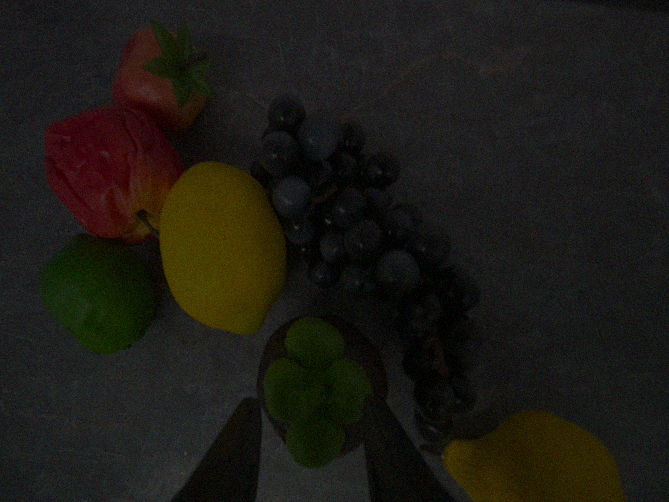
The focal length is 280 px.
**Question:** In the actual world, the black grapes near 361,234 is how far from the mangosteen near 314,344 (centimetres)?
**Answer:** 4.7 cm

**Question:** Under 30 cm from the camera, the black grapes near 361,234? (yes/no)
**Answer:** yes

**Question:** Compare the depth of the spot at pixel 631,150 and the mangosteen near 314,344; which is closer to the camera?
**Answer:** the mangosteen near 314,344

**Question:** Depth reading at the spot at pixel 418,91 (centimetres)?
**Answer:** 19.7 cm

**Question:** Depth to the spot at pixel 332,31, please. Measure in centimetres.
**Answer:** 21.2 cm

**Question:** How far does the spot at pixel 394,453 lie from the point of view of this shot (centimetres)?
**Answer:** 6.8 cm

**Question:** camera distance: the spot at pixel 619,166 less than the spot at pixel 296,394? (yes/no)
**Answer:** no

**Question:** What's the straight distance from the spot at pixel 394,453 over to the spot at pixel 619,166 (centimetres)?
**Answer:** 20.7 cm

